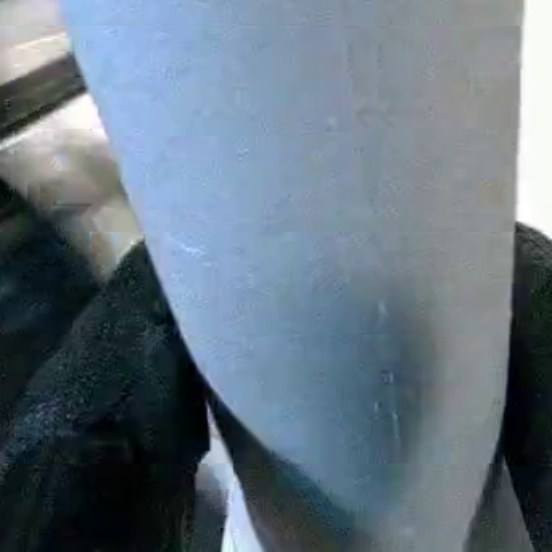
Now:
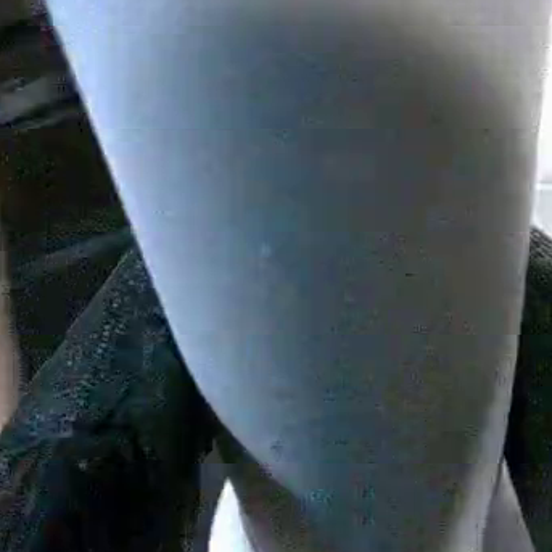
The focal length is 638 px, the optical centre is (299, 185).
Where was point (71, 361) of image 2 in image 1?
on the gripper
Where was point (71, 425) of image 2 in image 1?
on the gripper
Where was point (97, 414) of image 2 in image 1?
on the gripper
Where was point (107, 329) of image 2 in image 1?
on the gripper
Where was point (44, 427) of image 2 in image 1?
on the gripper
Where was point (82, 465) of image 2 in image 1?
on the gripper
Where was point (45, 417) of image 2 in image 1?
on the gripper
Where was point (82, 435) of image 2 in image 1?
on the gripper
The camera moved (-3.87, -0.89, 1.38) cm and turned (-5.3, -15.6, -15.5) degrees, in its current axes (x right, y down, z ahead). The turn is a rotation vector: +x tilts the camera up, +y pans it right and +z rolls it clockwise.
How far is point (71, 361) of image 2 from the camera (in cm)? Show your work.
In image 1: it moves with the camera, so can't triangulate
Depth by eye ≈ 7.1 cm
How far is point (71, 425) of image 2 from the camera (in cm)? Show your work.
In image 1: it moves with the camera, so can't triangulate
Depth by eye ≈ 6.4 cm
